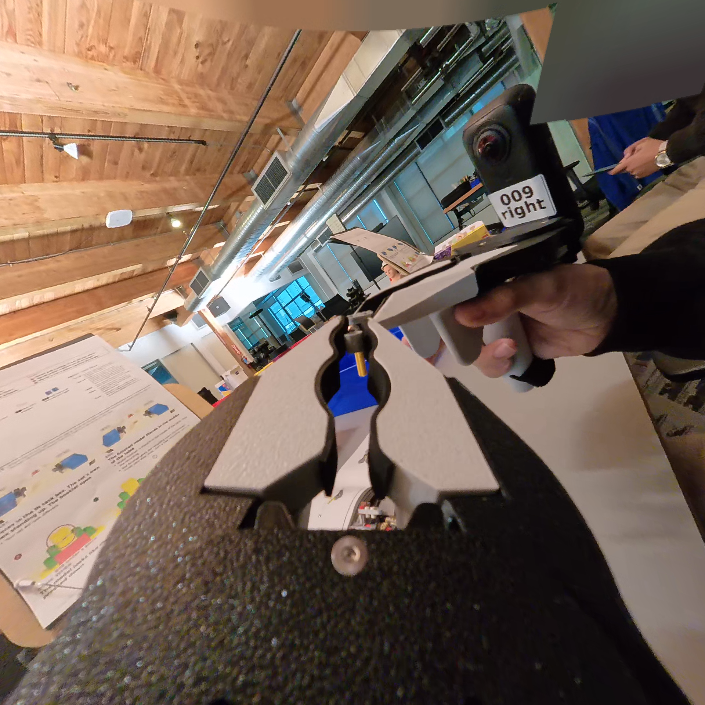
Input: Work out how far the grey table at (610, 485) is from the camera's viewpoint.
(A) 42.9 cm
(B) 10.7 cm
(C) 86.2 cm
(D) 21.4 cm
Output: D
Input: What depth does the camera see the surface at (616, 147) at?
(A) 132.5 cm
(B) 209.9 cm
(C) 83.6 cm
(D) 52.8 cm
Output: B
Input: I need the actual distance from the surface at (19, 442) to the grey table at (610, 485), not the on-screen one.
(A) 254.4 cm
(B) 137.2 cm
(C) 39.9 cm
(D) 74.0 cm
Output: D
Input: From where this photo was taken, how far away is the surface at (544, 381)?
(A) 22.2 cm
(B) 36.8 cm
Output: A
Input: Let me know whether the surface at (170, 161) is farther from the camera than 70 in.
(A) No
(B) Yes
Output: B
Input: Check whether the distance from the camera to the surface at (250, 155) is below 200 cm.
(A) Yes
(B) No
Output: B
